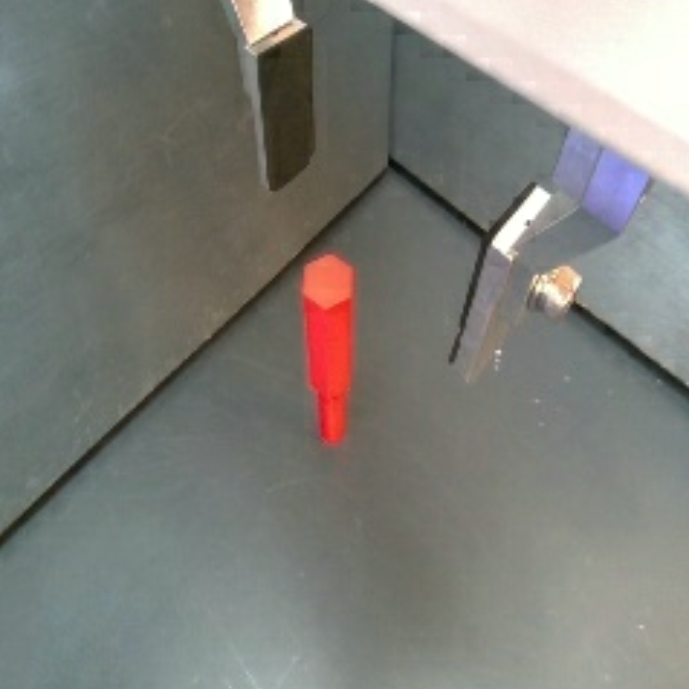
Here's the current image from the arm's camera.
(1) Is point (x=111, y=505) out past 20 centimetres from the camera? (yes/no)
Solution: yes
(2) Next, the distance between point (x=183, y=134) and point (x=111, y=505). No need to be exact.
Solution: 17 centimetres
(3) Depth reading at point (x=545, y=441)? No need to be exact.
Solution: 27 centimetres
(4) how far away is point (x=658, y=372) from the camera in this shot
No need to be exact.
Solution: 29 centimetres
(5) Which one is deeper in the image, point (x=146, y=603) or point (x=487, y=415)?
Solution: point (x=487, y=415)
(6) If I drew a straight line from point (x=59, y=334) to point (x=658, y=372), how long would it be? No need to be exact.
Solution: 36 centimetres
